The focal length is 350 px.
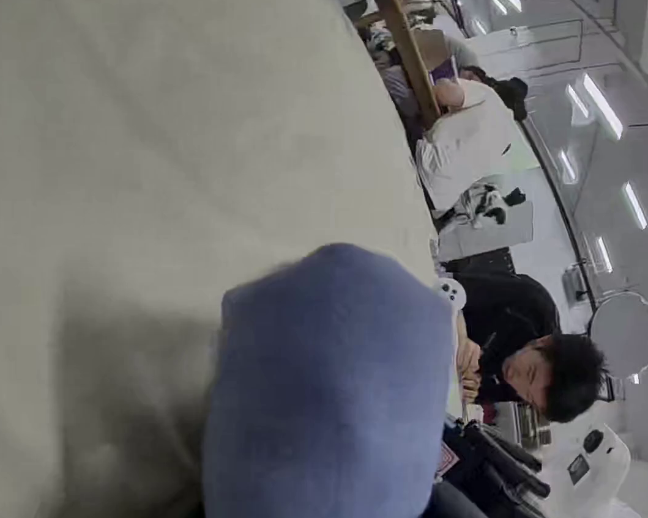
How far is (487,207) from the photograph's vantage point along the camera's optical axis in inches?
149.42

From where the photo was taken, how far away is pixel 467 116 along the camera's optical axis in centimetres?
137.1

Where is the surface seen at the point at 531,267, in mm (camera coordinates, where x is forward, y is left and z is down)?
(6233, -4156, 54)

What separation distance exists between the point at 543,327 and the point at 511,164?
4537 millimetres

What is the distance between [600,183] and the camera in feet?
19.549

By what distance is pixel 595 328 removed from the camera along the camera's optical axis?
8.745ft

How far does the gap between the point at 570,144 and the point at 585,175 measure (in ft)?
3.247

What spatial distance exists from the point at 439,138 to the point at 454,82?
32.6cm

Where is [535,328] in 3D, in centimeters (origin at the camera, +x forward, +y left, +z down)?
(82.7, -57.8, 17.2)

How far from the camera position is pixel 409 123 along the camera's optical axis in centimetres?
150.3

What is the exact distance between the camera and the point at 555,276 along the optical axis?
20.914 feet

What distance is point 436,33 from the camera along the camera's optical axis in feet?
5.164

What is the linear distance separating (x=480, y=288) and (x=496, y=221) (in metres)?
3.557

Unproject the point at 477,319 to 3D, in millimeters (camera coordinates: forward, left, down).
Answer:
(893, -425, 157)

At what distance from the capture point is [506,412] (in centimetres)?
316.1

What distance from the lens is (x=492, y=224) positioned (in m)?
4.121
